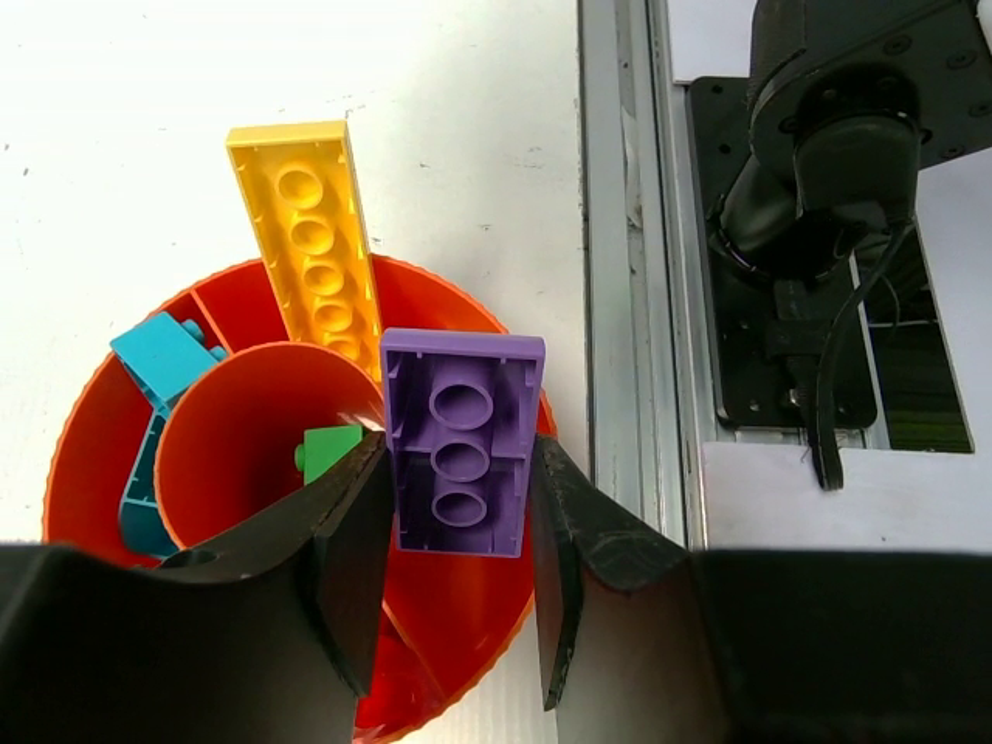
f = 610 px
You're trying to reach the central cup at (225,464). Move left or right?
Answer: Left.
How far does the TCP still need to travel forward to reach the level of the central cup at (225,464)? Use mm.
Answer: 9 mm more.
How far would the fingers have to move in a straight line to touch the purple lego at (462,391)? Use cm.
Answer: About 2.3 cm from the purple lego at (462,391).
